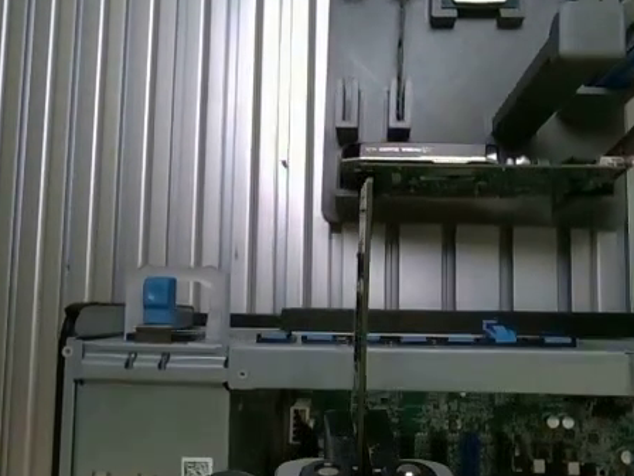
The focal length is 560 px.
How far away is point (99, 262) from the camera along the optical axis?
0.404 meters

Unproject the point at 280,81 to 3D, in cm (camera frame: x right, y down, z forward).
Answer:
(-2.7, -11.5, 41.6)

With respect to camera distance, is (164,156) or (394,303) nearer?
(394,303)

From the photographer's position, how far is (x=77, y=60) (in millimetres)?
431

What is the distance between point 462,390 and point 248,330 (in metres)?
0.201

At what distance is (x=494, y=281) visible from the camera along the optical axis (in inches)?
15.16

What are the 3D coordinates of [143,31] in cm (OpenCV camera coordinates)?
(-13.2, -15.7, 43.1)

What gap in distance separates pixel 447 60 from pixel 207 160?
18.7 cm

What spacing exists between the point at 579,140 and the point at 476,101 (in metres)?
0.076

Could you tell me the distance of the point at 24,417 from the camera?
0.391 m

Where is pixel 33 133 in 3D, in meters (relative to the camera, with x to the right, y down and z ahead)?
(-0.216, -0.079, 0.424)

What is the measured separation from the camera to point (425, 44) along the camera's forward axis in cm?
40.5

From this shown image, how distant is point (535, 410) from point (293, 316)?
168mm

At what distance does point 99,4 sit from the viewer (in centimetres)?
43.7

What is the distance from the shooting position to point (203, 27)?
1.402 feet

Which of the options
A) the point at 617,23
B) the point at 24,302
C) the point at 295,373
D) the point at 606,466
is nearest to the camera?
the point at 295,373

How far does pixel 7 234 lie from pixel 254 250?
0.187 meters

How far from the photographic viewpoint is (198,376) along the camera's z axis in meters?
0.222

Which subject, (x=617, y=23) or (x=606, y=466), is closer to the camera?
(x=617, y=23)

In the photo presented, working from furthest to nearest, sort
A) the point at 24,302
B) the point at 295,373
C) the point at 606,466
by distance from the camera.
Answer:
the point at 24,302 → the point at 606,466 → the point at 295,373

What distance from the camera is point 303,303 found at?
39.2cm

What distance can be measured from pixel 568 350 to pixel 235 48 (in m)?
0.321

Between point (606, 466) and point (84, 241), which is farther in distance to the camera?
point (84, 241)
